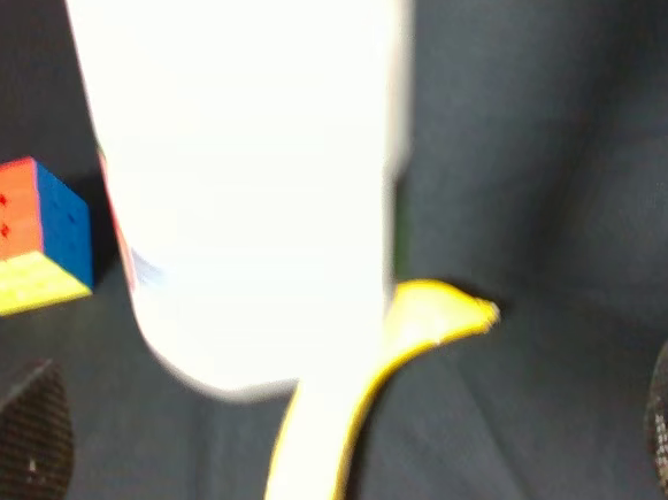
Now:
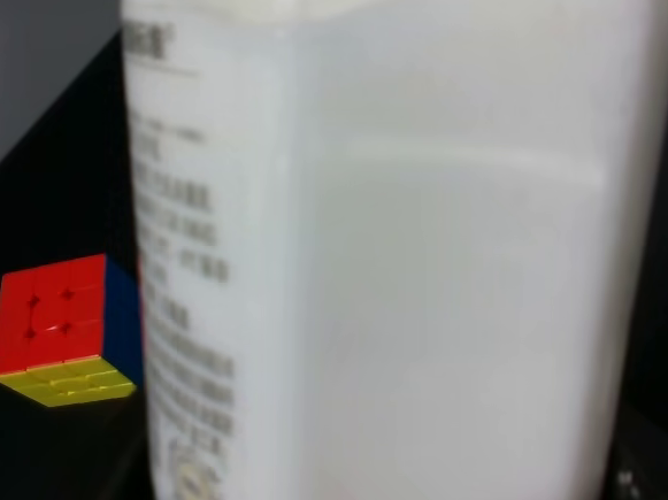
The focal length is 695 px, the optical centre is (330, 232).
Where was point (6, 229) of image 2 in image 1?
out of view
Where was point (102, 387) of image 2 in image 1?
[49, 287]
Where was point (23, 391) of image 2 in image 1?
out of view
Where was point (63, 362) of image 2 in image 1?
[6, 262]
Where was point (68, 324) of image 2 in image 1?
[6, 227]
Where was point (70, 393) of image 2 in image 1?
[19, 296]
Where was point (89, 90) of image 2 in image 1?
[2, 8]
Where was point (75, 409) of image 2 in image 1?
[26, 311]
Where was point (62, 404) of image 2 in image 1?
[13, 307]
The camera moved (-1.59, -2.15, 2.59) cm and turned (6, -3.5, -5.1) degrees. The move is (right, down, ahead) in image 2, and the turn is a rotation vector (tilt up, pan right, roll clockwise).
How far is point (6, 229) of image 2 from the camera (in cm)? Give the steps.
Same point in image 1: out of view, so can't triangulate
Depth by eye ≈ 43.4 cm
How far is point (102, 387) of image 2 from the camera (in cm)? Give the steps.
Same point in image 1: (49, 287)
Lens distortion: small
With the camera's turn undone = (49, 287) rotated by (-6, 3.5, 5.1) degrees = (87, 336)
Disparity in y = 336 - 387 = -51 px
Pixels from centre = 336 - 232 = 104 px
Depth = (focal length · move down - pixels from centre · move ahead) / disparity = (695 · (-2.15) - 104 · 2.59) / (-51) = (-1494.25 - 269.36) / (-51) = -1763.61 / (-51) = 34.6 cm
